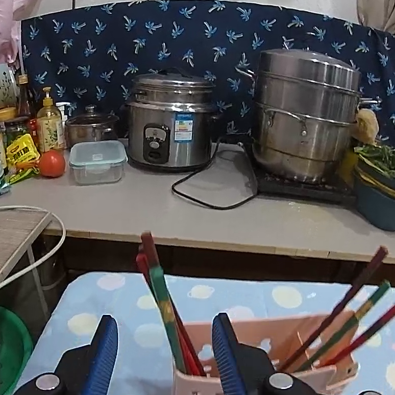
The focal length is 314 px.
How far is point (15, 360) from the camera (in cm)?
63.6
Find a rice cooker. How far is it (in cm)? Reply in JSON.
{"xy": [171, 123], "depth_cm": 76.6}
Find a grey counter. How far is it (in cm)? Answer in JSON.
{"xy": [143, 210], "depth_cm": 67.5}
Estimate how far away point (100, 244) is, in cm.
71.2
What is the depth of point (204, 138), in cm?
84.3
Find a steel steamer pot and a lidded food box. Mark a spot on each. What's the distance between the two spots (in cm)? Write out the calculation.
Steel steamer pot: pixel (306, 113), depth ~ 63.2 cm
Lidded food box: pixel (97, 161), depth ~ 75.2 cm
Gap in the image plane ~ 50.5 cm
Depth gap = 75.2 - 63.2 = 12.0 cm
Distance = sqrt(gap in the image plane**2 + depth gap**2) = sqrt(50.5**2 + 12.0**2) = 51.9 cm
